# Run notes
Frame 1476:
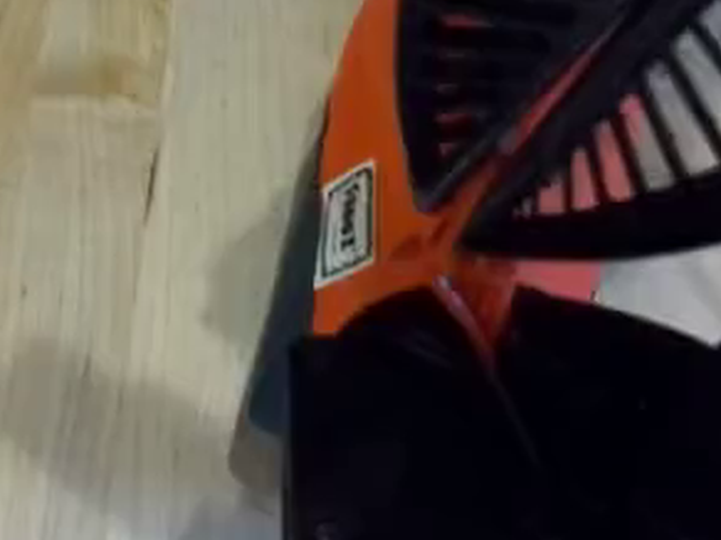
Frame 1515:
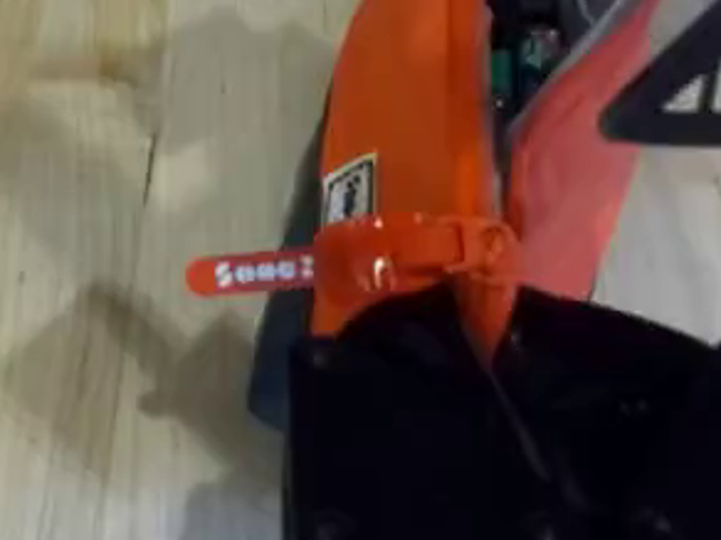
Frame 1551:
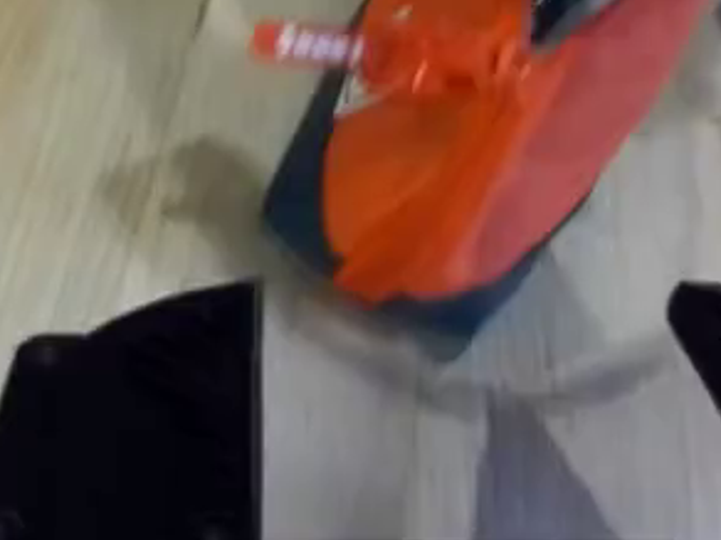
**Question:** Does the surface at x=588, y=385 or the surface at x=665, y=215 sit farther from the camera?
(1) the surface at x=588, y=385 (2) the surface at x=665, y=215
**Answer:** 2

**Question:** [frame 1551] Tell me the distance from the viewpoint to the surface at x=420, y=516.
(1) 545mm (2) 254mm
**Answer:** 2

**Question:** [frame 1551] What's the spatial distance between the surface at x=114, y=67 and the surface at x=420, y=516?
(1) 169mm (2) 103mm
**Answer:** 1

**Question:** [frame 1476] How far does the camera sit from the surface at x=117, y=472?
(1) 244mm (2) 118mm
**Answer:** 1

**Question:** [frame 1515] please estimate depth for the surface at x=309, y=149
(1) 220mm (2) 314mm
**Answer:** 2

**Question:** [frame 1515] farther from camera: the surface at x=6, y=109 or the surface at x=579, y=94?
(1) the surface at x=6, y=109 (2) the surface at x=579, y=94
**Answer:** 1

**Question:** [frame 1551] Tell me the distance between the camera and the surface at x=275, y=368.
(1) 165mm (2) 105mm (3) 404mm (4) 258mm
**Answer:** 4

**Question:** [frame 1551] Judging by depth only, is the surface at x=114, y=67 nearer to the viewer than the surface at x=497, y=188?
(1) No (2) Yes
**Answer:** 1

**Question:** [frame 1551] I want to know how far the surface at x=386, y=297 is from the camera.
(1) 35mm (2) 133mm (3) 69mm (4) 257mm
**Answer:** 4

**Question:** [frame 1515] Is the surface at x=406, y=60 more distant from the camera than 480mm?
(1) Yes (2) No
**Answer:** 2

